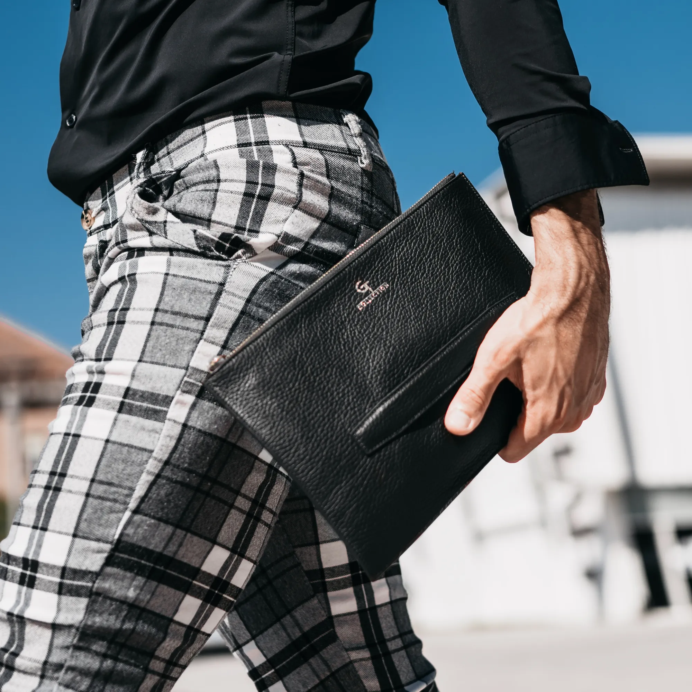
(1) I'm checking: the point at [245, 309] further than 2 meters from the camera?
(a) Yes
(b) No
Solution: b
